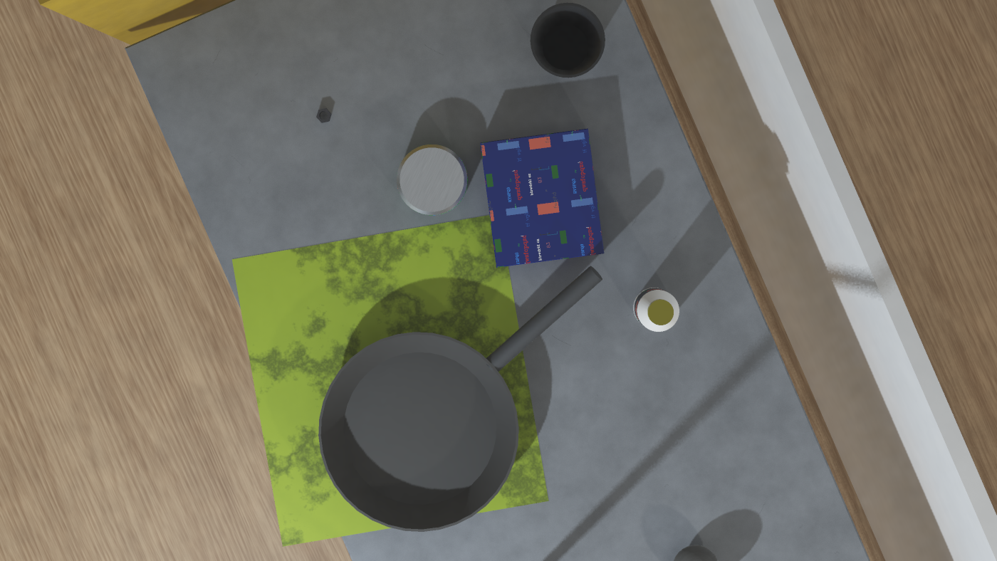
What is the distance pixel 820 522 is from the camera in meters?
2.557

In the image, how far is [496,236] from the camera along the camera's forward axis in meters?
2.509

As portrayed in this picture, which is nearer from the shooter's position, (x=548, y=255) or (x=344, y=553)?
(x=548, y=255)

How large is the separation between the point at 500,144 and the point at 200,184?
36.9 cm

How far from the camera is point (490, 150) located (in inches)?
98.66

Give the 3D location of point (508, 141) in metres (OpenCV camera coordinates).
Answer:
(0.012, -0.166, 2.506)

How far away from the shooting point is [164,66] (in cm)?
254.1

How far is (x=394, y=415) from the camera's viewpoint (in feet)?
8.365

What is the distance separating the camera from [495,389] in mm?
2528

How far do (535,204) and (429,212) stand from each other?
127 millimetres

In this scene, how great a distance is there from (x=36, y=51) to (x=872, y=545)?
1571 millimetres

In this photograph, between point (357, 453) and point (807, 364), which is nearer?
point (357, 453)

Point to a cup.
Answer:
[567,40]

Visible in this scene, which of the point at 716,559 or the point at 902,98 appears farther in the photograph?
the point at 902,98

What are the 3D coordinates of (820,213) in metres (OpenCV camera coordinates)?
(0.378, -0.078, 2.465)

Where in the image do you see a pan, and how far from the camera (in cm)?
(428, 423), 255.0 cm

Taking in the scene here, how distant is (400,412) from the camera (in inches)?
100.37

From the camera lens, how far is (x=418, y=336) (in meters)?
2.509

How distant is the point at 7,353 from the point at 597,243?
1286 mm
